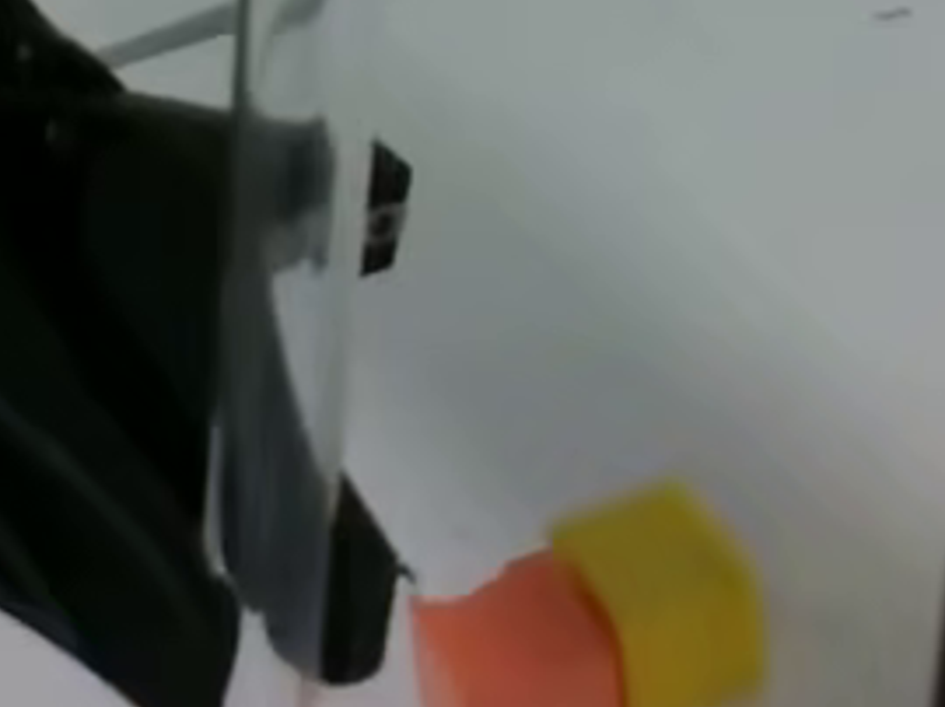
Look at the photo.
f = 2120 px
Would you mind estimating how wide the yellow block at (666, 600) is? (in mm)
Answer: Approximately 34 mm
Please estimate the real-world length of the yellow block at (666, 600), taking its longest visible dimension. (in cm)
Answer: Approximately 5.1 cm
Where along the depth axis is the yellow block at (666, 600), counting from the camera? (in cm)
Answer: Approximately 46.6 cm
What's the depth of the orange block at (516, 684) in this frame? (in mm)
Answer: Approximately 458 mm
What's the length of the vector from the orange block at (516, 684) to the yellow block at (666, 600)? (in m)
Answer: Approximately 0.038 m
